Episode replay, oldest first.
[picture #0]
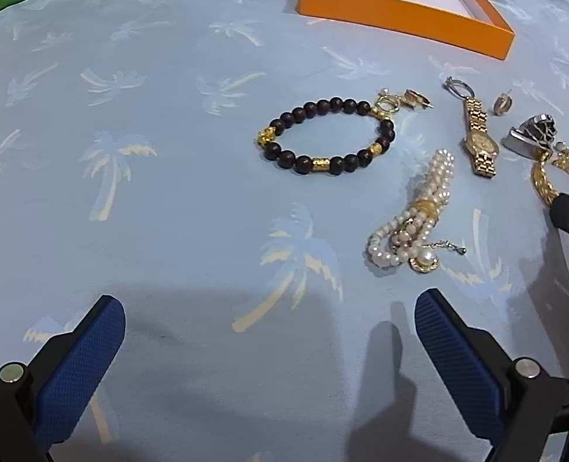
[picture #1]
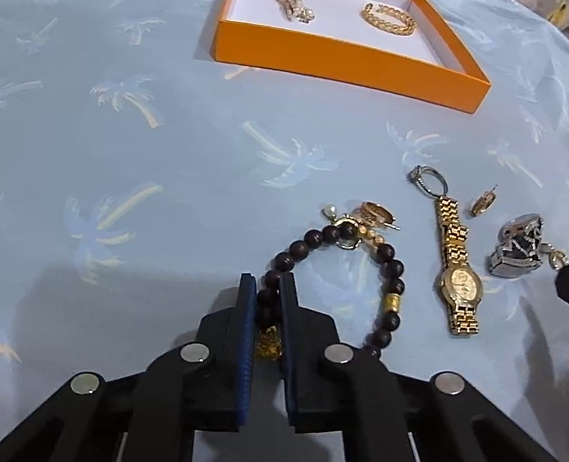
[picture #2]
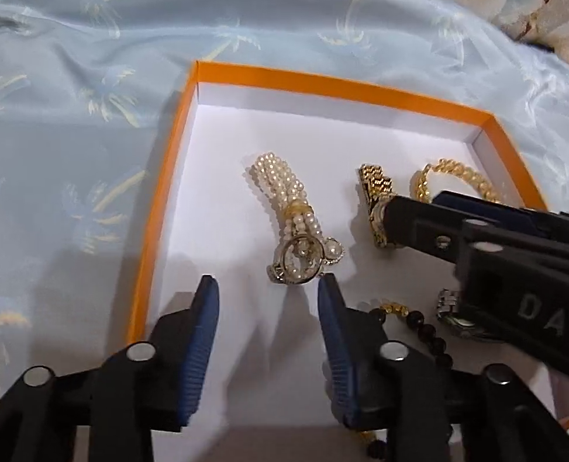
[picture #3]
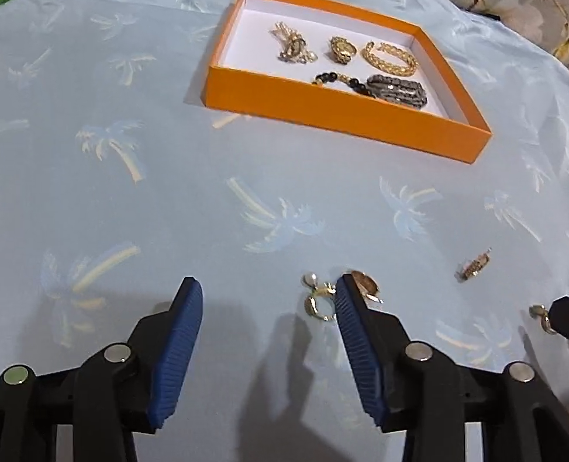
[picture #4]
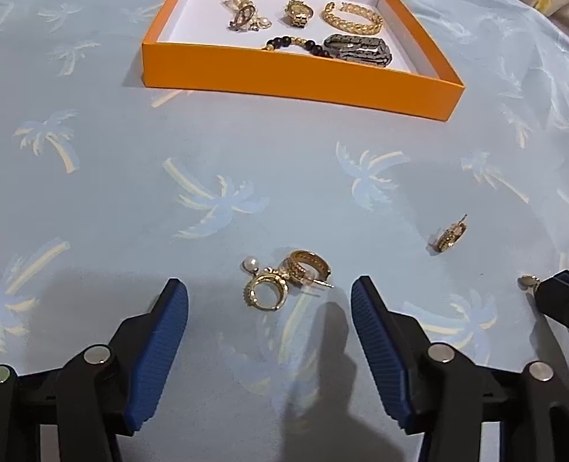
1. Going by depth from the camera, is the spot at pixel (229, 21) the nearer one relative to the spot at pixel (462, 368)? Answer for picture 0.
no
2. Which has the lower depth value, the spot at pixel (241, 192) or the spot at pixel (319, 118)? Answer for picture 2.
the spot at pixel (241, 192)
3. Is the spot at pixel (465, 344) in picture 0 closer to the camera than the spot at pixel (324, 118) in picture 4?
yes
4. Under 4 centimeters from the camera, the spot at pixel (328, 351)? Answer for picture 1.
no
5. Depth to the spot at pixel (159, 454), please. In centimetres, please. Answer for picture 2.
10.2 centimeters
